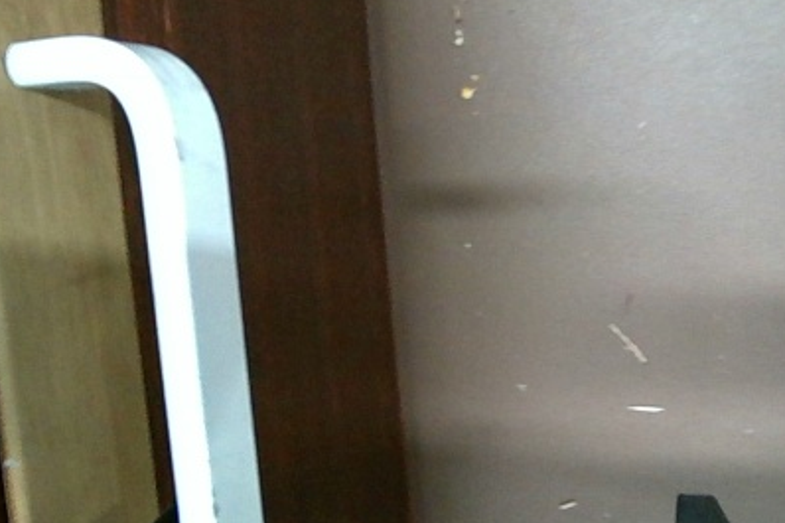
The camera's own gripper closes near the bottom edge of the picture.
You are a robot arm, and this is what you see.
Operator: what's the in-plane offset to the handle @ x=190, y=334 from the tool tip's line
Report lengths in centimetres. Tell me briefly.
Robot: The move is 4.2cm left and 4.7cm up.
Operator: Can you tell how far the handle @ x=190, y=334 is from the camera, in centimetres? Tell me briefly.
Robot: Close to 12.7cm.
